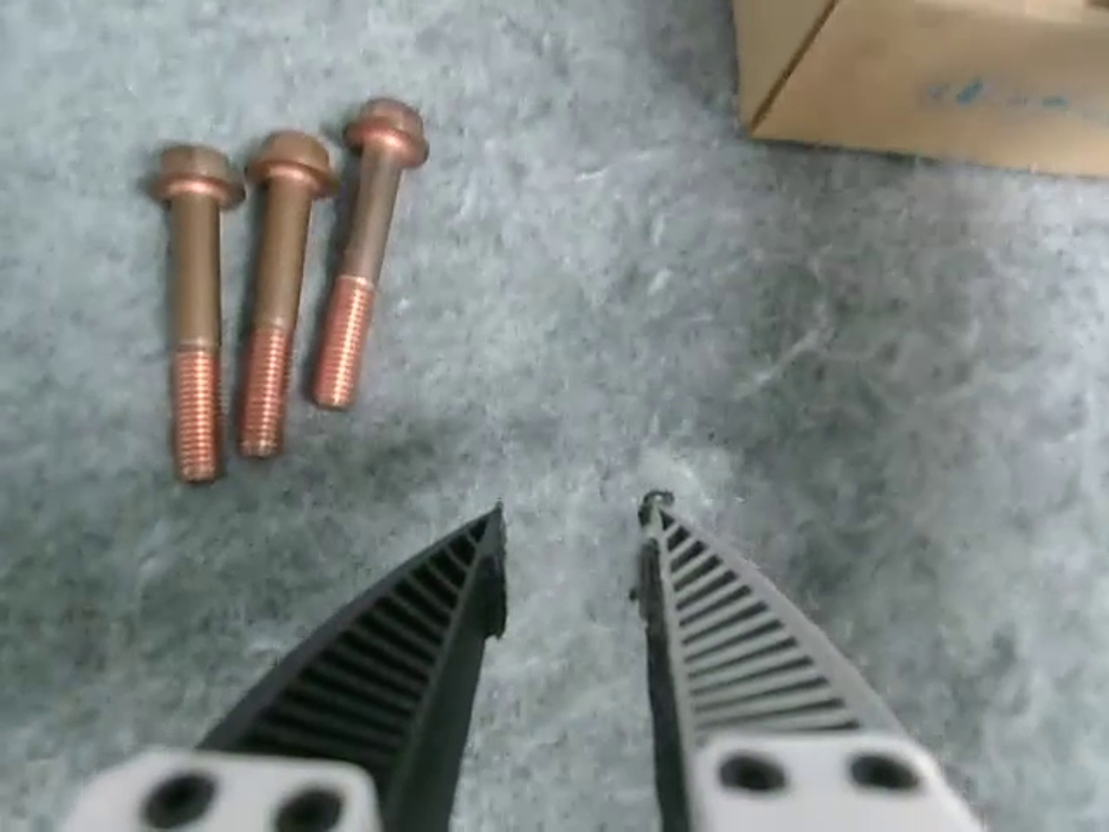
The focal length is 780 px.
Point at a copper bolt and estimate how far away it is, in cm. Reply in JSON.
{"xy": [387, 129], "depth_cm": 18.2}
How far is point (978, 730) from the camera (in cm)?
17.3
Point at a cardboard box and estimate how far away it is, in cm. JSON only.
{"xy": [992, 82], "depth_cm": 19.2}
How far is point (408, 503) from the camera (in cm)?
17.0
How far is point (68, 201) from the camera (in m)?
0.178
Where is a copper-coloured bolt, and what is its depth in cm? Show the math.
Pixel: (290, 165)
Opposite edges: (283, 431), (293, 132)
Apparent span = √((293 - 283)² + (431 - 132)²) = 299 px
True span ≈ 6.8 cm
Depth = focal length × true span / apparent span = 780 × 6.8 / 299 = 17.7 cm
